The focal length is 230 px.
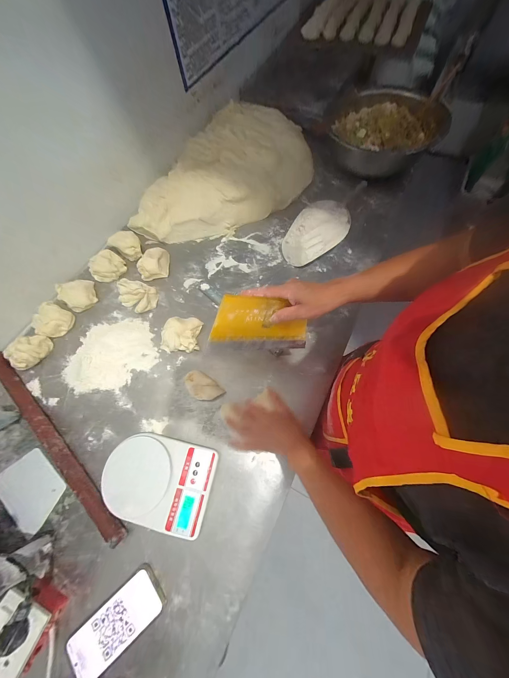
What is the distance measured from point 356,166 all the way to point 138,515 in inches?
44.22

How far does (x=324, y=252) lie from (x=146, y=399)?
59.6 centimetres

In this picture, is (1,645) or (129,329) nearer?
(1,645)

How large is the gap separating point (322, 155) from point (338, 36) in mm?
840

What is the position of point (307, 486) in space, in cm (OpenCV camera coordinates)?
(8.0, 22.2, 34.9)

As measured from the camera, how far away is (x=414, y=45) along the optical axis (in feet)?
4.463

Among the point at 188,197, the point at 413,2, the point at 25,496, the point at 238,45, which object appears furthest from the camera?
the point at 413,2

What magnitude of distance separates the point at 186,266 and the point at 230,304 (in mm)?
384

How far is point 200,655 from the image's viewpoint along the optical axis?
0.377 m

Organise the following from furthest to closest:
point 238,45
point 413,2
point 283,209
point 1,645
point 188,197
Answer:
point 413,2
point 238,45
point 283,209
point 188,197
point 1,645

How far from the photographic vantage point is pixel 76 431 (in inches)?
20.56

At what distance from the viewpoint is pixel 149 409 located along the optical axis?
0.530 meters

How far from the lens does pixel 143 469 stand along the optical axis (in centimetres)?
45.0

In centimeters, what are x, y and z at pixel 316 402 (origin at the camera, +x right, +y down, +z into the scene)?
(14.3, 14.7, 53.3)

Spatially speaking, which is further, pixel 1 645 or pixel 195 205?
pixel 195 205

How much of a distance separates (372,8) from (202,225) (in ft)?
5.707

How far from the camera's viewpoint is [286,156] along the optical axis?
73.2cm

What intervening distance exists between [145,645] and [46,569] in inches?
9.07

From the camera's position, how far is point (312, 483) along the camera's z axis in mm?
349

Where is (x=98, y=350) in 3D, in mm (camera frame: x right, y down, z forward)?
(-382, 27, 566)

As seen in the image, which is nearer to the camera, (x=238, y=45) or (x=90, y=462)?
(x=90, y=462)

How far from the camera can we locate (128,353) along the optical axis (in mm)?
579

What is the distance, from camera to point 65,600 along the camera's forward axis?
0.412 metres
